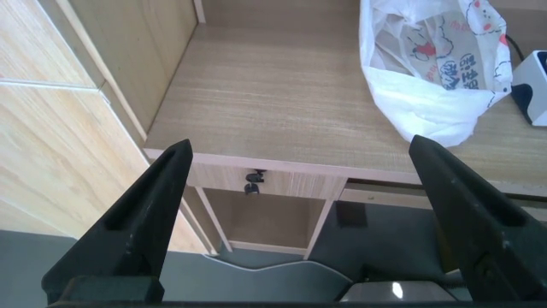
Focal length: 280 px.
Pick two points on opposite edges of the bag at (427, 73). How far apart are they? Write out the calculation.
Physical span ≈ 22.7 cm
Edges: (363, 73), (512, 73)
Span in pixels = 512 - 363 = 149 px
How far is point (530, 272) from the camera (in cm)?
6.8
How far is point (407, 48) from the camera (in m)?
0.548
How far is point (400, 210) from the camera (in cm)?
113.2
